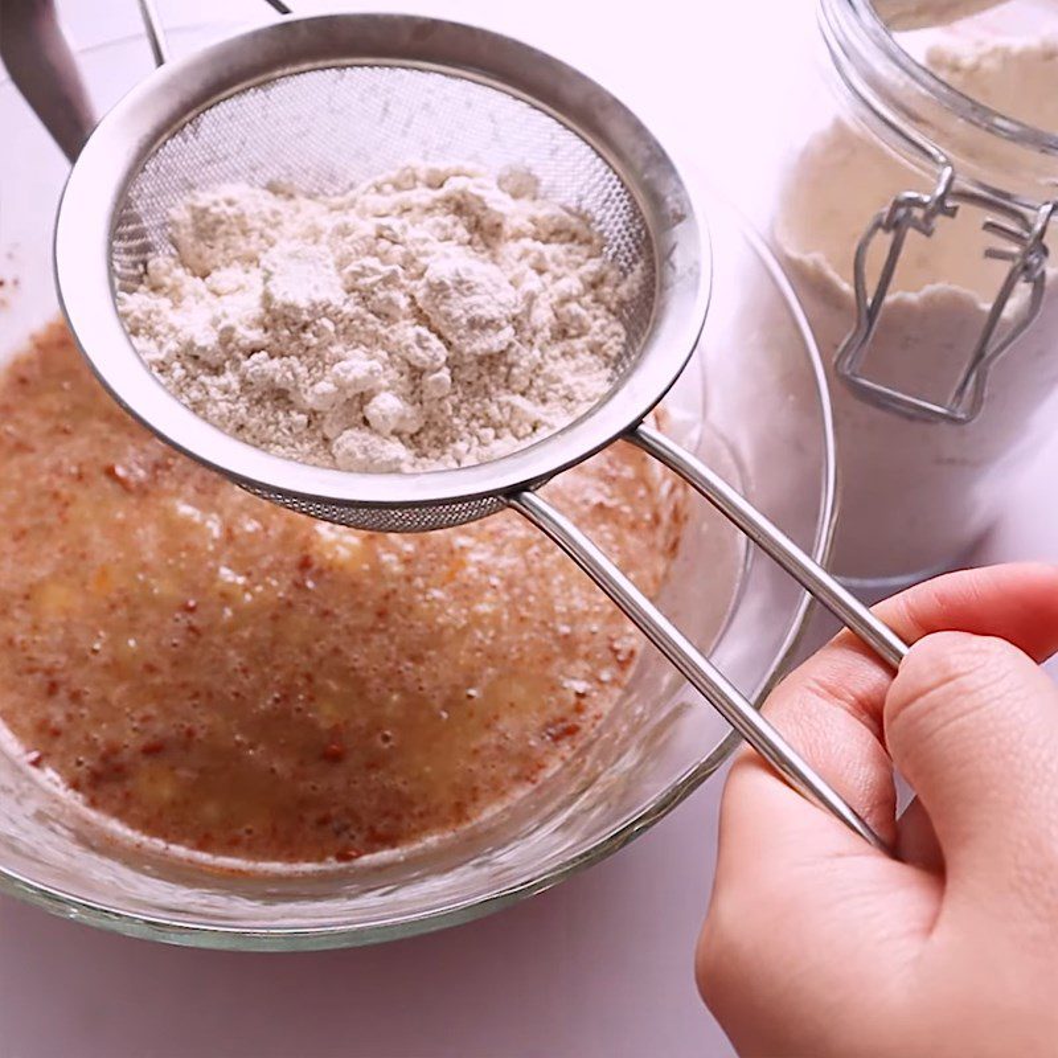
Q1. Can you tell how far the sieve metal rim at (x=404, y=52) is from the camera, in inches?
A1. Approx. 16.0 inches

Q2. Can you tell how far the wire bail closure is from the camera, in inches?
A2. Approx. 14.5 inches

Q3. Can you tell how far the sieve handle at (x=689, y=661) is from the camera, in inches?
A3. Approx. 12.3 inches

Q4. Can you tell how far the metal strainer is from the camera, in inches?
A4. Approx. 16.7 inches

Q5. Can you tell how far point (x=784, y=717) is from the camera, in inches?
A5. Approx. 12.7 inches

